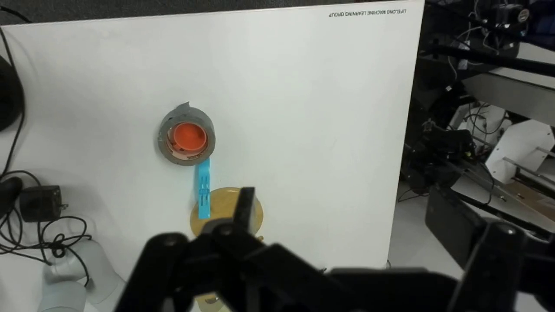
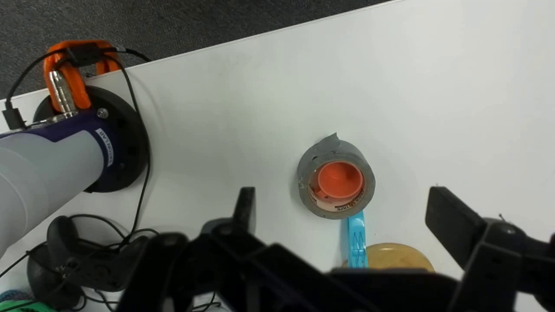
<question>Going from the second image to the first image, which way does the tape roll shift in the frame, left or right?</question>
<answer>left</answer>
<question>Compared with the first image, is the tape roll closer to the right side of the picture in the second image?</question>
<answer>yes</answer>
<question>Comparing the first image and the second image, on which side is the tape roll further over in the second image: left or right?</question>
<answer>right</answer>
